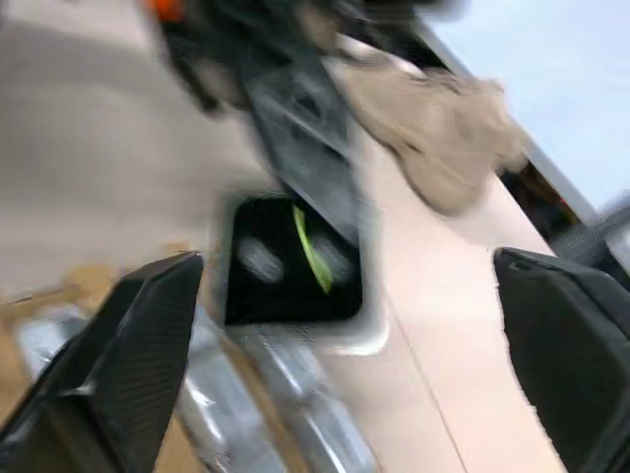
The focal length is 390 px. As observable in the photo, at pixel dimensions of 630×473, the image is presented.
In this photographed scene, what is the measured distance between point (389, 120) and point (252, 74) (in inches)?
14.70

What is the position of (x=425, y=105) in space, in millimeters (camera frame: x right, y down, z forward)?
(135, -147, 447)

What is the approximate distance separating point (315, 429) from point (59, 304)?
127 mm

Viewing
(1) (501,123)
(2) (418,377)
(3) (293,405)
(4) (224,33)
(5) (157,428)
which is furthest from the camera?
(1) (501,123)

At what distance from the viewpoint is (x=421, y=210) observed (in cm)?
46.4

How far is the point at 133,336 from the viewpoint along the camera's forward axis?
63 mm

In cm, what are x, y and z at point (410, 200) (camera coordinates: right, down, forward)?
(12.2, -4.0, 46.5)

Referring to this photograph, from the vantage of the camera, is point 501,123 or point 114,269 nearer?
point 114,269

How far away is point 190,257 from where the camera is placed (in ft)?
0.308

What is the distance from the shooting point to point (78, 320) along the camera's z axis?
159mm

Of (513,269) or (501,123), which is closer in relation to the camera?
(513,269)

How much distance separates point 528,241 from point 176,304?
590 mm

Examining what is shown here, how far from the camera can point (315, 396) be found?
7.62 inches

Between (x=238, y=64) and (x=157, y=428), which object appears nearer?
(x=157, y=428)

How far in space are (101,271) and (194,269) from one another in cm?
11.8

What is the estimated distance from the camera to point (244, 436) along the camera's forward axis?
0.542 ft

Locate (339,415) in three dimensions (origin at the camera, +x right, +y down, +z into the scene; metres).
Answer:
(0.015, 0.091, 0.193)

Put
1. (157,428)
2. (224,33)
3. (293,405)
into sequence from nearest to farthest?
1. (157,428)
2. (224,33)
3. (293,405)

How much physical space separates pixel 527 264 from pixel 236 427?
0.447 feet

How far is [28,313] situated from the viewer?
6.16 inches

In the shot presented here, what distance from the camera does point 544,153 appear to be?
72.8 centimetres

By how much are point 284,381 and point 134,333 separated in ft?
0.464

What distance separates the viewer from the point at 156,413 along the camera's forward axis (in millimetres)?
70
